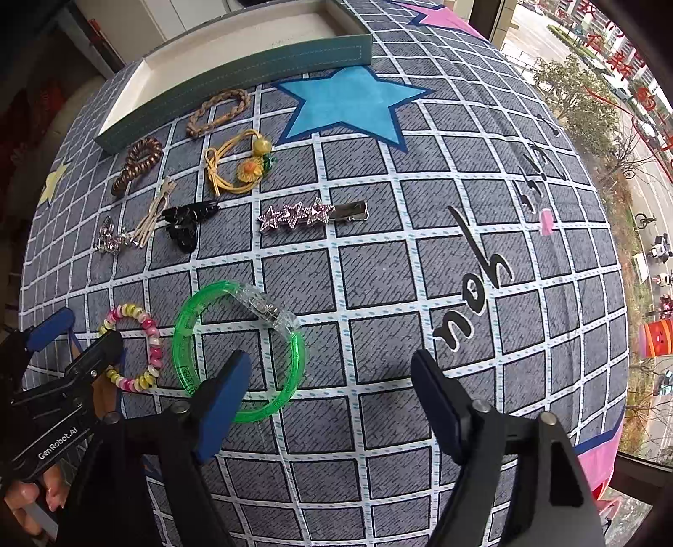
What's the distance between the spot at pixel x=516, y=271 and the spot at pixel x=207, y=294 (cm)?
Straight line: 18.2 cm.
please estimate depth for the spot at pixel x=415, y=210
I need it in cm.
It's about 14.1 cm away.
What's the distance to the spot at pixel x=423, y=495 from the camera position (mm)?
I'd estimate 112 mm.
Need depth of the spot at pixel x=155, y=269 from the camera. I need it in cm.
The depth is 14.7 cm.
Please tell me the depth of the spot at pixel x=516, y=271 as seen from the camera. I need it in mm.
Roughly 129 mm.
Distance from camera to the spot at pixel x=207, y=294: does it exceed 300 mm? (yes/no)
No.
